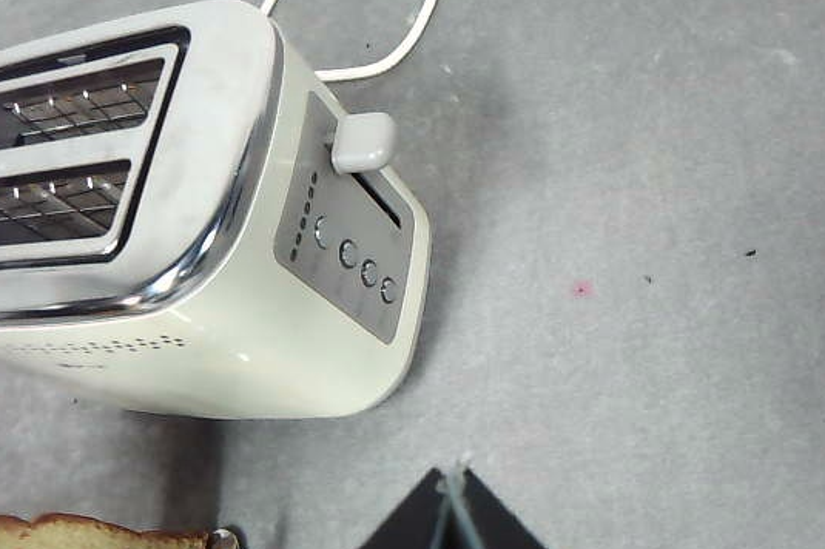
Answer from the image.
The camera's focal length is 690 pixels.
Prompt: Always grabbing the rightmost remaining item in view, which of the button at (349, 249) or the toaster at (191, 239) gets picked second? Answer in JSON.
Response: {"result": "the toaster"}

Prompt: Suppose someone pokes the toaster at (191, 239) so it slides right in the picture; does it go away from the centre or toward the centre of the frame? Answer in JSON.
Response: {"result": "toward the centre"}

